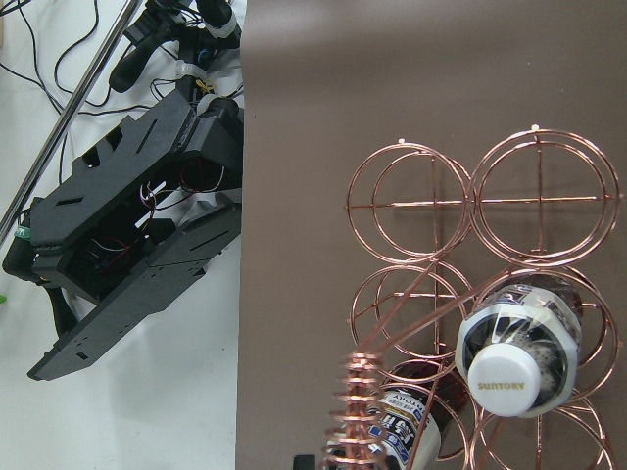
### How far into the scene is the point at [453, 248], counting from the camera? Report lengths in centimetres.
Depth: 42.5 centimetres.

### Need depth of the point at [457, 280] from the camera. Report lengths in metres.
Roughly 0.427 metres from the viewpoint.

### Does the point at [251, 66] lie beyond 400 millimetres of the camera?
Yes

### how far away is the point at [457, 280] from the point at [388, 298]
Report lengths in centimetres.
roughly 6.8 centimetres

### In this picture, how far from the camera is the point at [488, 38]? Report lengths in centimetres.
Depth: 41.0 centimetres.

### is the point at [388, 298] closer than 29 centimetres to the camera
No

